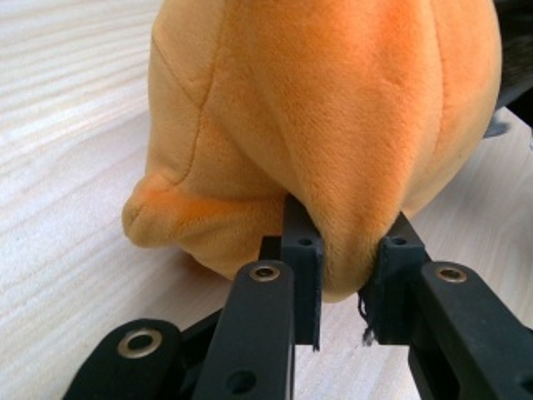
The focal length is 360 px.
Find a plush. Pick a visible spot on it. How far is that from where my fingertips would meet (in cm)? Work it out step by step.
Where the fingertips would meet: pixel (335, 224), depth ≈ 11.4 cm
Plush: pixel (323, 97), depth ≈ 7.2 cm
Forward = object depth - fingertip depth = 7.2 - 11.4 = -4.2 cm
Right of the fingertips ≈ -0.6 cm
Down from the fingertips ≈ -2.8 cm
Total distance = sqrt(forward^2 + right^2 + down^2) = sqrt((-4.2)^2 + (-0.6)^2 + (-2.8)^2) = 5.1 cm
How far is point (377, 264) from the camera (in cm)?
8.1
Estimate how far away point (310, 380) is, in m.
0.141
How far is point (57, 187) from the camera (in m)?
0.143
